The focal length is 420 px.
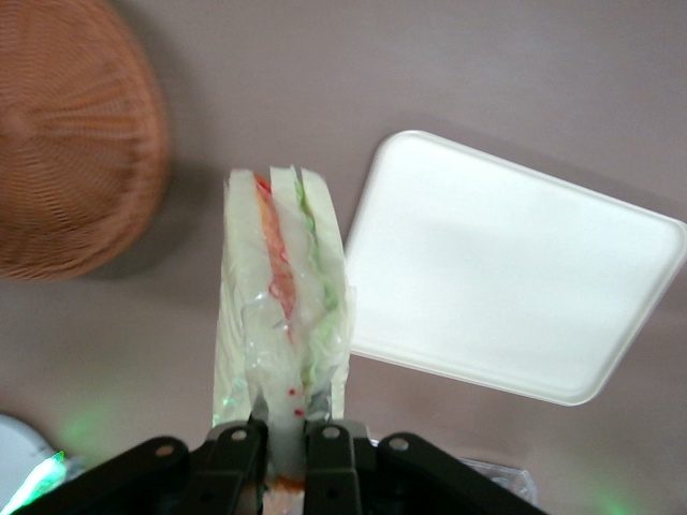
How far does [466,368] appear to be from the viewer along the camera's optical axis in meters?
0.538

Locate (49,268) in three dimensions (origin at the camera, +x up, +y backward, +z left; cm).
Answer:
(-0.6, -41.0, 29.4)

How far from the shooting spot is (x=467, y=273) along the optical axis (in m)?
0.488

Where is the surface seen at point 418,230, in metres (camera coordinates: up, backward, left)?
(0.037, -0.466, -0.080)

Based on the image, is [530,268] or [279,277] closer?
[279,277]

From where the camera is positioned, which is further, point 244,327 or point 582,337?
point 582,337

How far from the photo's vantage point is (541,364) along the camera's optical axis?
1.770 ft

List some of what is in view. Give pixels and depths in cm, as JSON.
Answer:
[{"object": "sandwich", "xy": [283, 290], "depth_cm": 14.0}, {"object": "tray", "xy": [505, 275], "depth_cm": 49.0}, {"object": "basket", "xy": [70, 140], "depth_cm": 40.9}]

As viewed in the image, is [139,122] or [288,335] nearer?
[288,335]

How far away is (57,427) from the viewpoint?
548 mm

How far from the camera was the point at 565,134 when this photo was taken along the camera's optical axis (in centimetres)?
43.7

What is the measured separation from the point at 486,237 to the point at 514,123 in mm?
124

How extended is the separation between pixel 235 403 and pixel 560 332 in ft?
1.591

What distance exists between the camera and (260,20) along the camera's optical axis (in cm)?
38.9

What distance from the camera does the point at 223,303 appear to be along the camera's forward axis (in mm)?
153

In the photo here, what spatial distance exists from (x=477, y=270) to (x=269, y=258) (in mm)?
386

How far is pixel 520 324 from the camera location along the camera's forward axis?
1.694ft

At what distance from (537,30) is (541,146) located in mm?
111
